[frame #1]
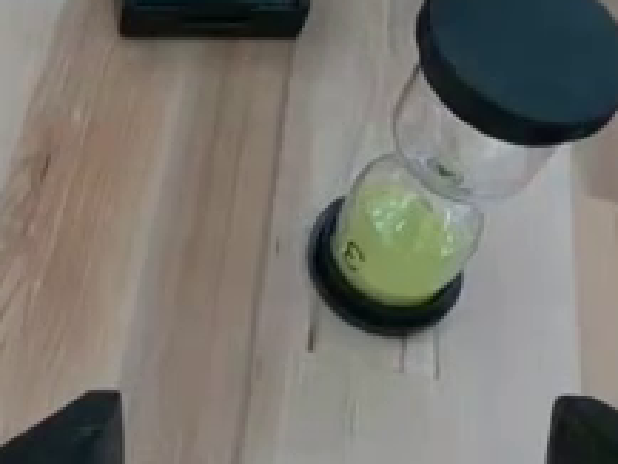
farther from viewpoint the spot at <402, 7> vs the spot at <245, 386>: the spot at <402, 7>
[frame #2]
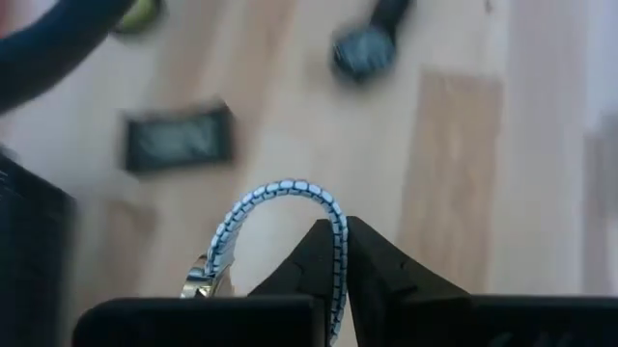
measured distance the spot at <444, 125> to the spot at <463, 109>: 15 millimetres
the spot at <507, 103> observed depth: 177 millimetres
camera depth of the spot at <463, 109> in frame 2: 179 millimetres
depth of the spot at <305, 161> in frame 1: 292 millimetres
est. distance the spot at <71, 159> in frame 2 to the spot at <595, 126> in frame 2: 311 millimetres
